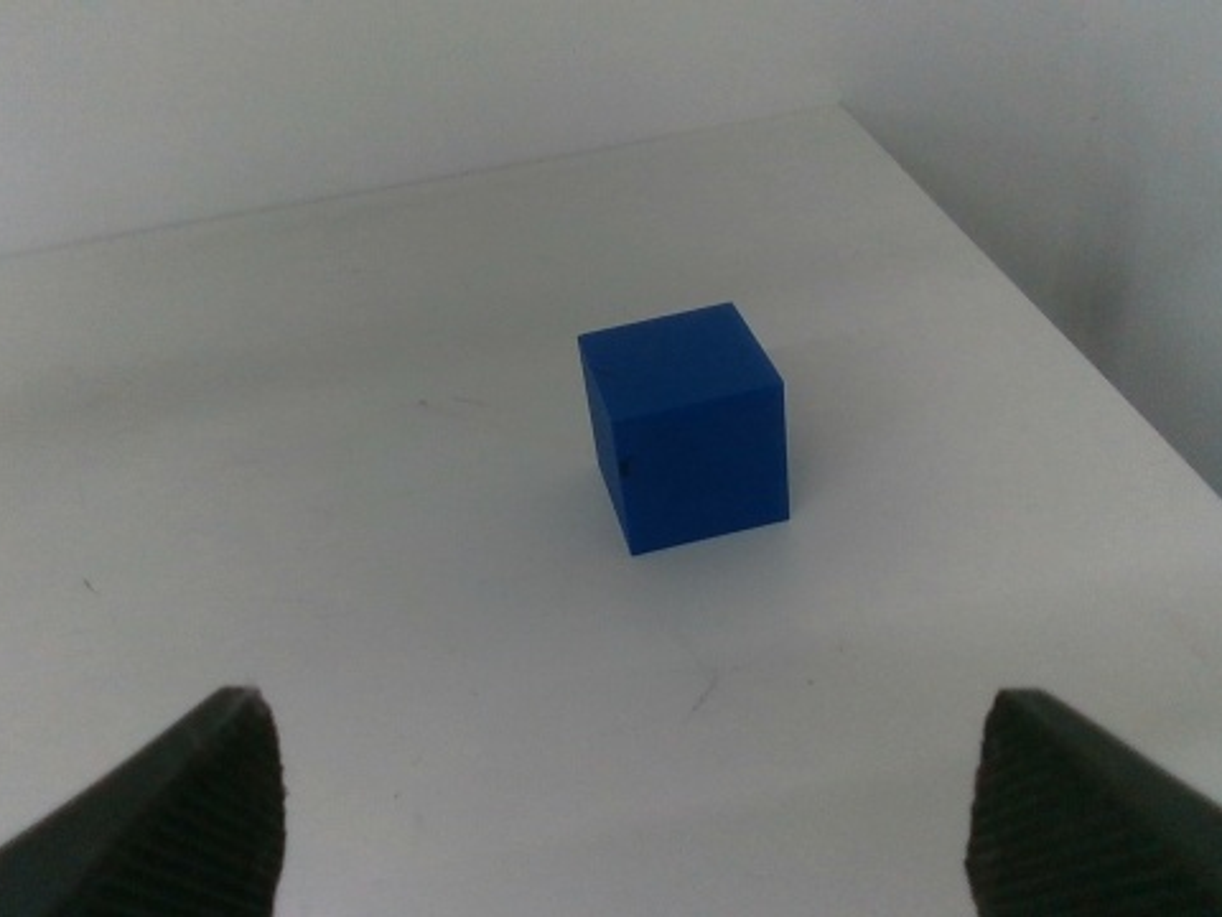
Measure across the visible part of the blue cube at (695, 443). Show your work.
Actual size ≈ 6.9 cm
Opposite edges: (667, 318), (716, 536)
Size in the image = √((716 - 667)² + (536 - 318)²) = 223 px
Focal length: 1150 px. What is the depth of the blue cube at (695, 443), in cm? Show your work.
Distance from the camera = focal length × actual size / size in the image = 1150 × 6.9 / 223 = 35.6 cm
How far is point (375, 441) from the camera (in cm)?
42.5
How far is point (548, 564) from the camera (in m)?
0.35
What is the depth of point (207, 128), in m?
0.60
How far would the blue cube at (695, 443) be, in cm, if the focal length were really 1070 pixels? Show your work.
Distance from the camera = focal length × actual size / size in the image = 1070 × 6.9 / 223 = 33.1 cm
